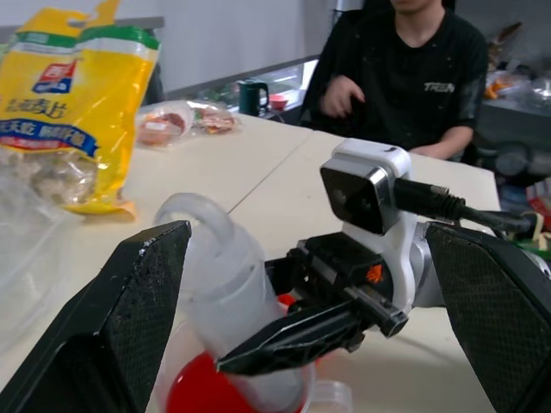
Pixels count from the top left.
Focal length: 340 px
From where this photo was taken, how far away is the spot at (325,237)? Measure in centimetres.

Around 20.6 centimetres

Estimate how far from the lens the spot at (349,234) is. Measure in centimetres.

Around 21.1 centimetres

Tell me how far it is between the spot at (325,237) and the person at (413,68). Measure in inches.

Around 34.9 inches

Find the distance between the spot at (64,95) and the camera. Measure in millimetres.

Around 443 millimetres

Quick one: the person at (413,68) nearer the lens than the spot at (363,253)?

No

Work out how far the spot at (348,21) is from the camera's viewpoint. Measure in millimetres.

Around 983 millimetres

